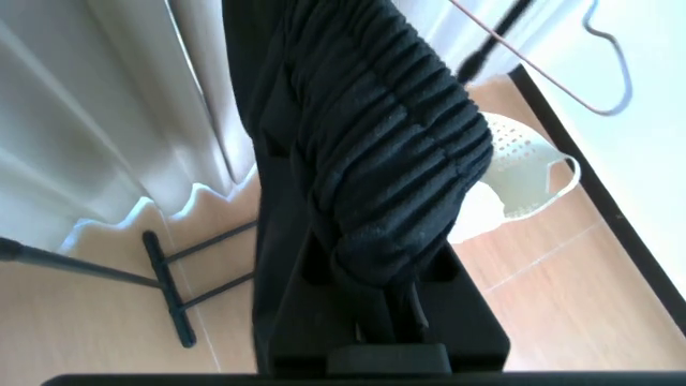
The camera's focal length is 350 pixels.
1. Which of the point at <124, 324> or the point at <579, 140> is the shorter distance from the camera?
point at <124, 324>
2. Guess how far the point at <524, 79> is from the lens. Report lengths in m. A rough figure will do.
1.63
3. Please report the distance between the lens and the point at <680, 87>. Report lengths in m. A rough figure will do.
1.22
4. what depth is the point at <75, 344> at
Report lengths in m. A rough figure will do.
1.06
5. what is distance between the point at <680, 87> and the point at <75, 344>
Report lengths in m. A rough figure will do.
2.19
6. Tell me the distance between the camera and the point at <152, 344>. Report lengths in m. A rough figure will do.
1.10
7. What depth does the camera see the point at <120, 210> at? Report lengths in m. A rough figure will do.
1.10
